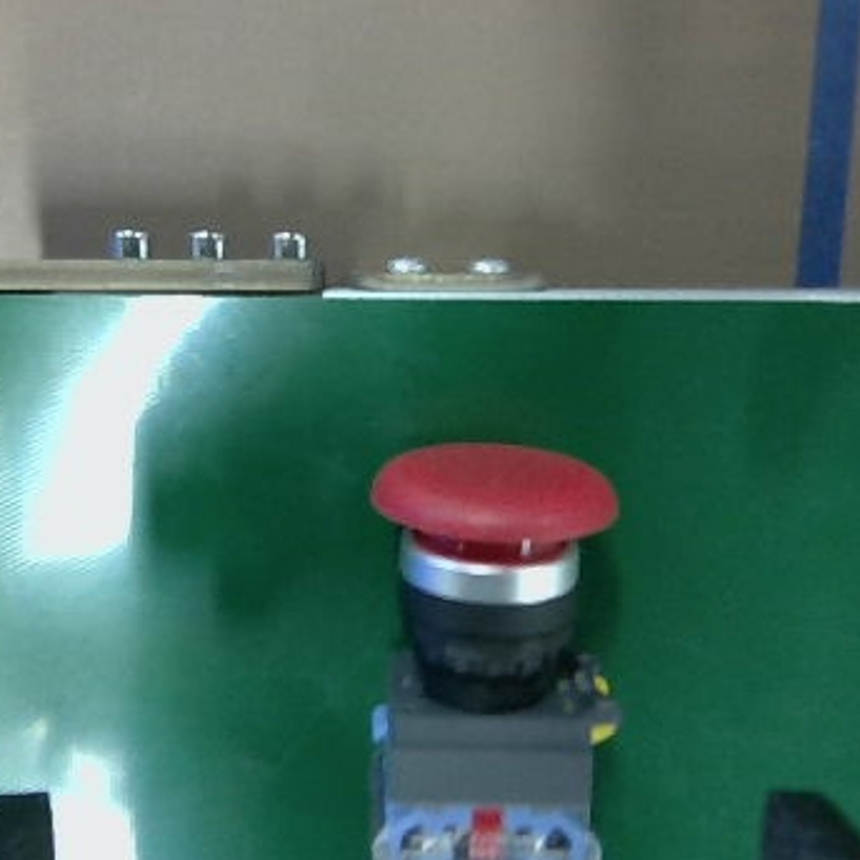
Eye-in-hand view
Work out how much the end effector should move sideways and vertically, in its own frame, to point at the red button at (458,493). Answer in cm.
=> 0.9 cm right / 3.7 cm up
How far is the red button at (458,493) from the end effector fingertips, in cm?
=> roughly 5.7 cm
